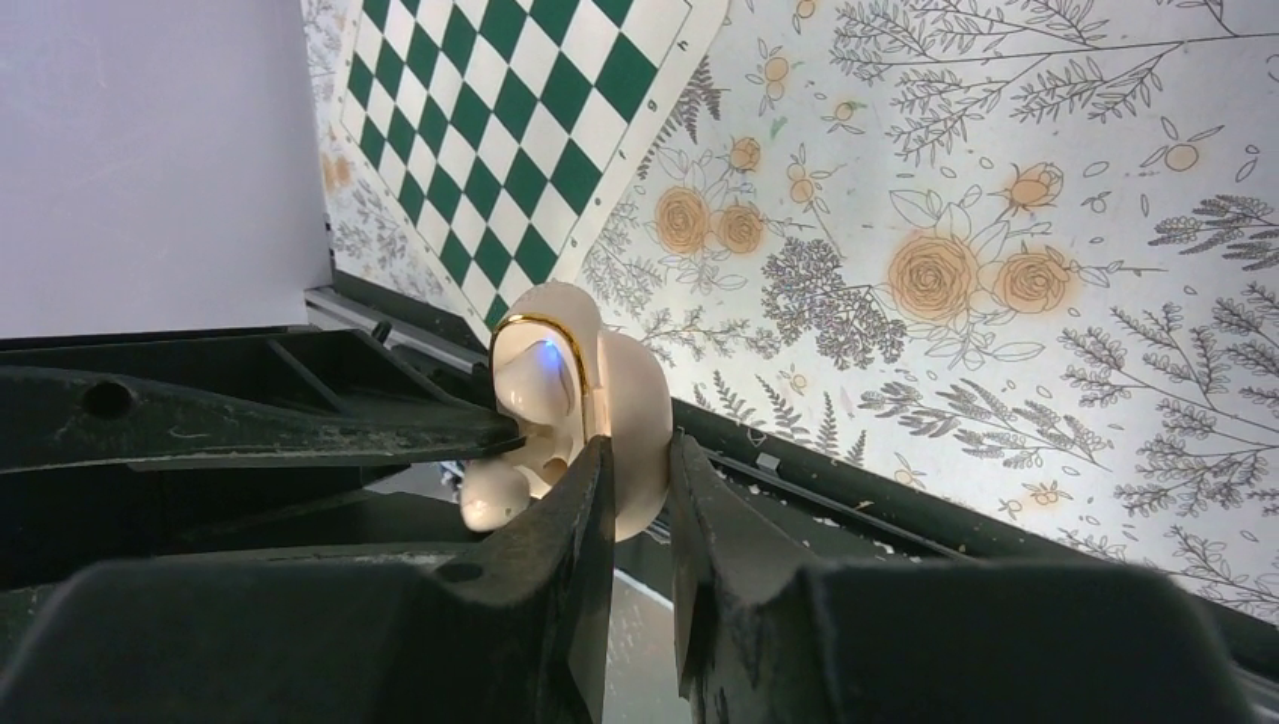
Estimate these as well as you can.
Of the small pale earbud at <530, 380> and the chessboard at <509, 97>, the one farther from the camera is the chessboard.
